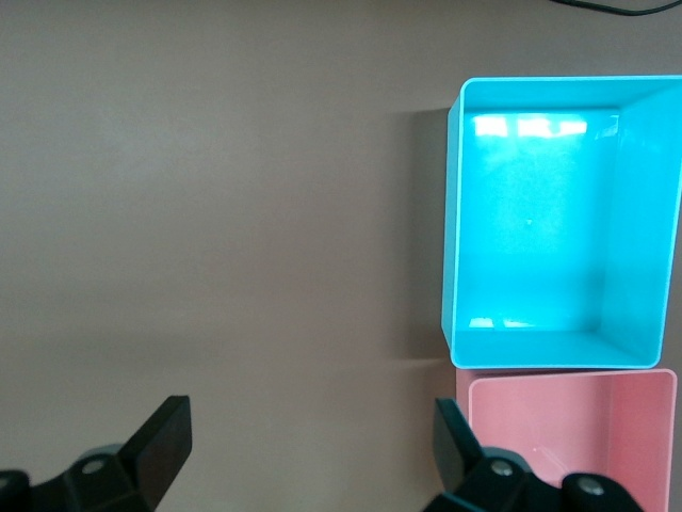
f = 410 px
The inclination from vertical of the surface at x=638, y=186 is 0°.
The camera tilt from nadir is 9°.
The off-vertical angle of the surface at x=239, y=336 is 90°.
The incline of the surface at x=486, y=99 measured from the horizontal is 84°.
